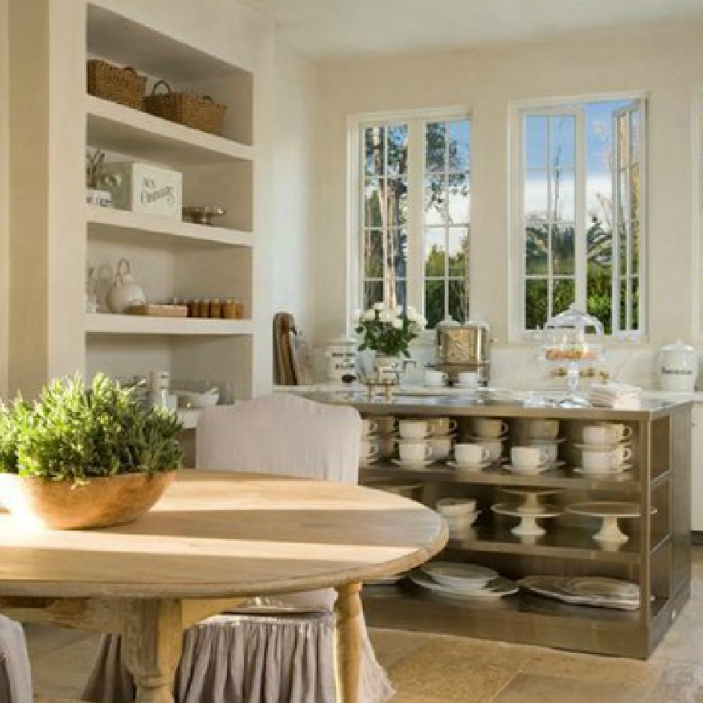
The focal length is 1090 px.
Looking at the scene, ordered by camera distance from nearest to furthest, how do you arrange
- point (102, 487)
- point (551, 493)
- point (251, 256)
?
point (102, 487) → point (551, 493) → point (251, 256)

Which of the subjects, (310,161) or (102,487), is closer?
(102,487)

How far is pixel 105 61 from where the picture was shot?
519 centimetres

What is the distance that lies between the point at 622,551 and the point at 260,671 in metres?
1.48

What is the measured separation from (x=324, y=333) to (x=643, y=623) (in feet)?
12.4

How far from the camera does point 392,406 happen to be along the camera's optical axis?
3987 millimetres

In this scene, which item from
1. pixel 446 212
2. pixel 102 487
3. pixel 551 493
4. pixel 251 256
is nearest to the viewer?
pixel 102 487

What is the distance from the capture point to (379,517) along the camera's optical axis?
80.9 inches

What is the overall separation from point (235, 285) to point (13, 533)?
3.95m

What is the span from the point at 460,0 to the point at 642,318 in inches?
82.0

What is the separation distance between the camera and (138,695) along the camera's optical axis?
1880mm

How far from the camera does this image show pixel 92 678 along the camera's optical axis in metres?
2.91

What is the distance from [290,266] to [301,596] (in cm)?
417

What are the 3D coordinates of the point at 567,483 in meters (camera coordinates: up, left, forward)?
(-0.45, -0.73, 3.70)

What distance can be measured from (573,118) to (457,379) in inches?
68.0

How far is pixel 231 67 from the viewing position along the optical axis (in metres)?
5.63

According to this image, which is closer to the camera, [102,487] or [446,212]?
[102,487]

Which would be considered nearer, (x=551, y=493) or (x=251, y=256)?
(x=551, y=493)

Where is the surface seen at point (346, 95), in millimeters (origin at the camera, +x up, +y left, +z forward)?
(1647, 29, 7009)

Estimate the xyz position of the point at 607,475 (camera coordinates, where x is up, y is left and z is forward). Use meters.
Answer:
(-0.42, -0.87, 3.71)

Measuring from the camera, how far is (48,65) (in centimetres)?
426

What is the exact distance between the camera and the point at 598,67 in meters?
6.38

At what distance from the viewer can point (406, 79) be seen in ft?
22.5
